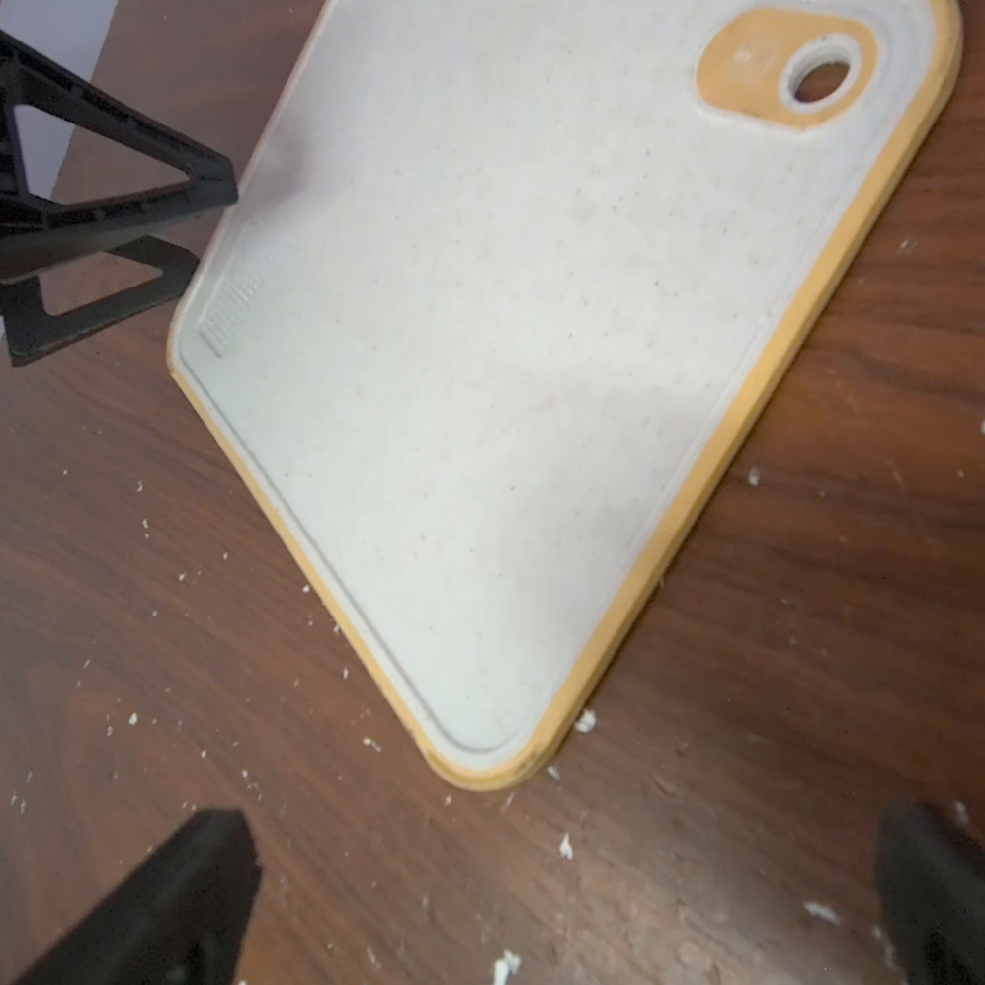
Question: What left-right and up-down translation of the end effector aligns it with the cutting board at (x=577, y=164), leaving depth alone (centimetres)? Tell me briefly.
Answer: Just 1.0 cm right and 7.0 cm up.

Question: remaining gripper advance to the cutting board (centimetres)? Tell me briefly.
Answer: 13.5 cm.

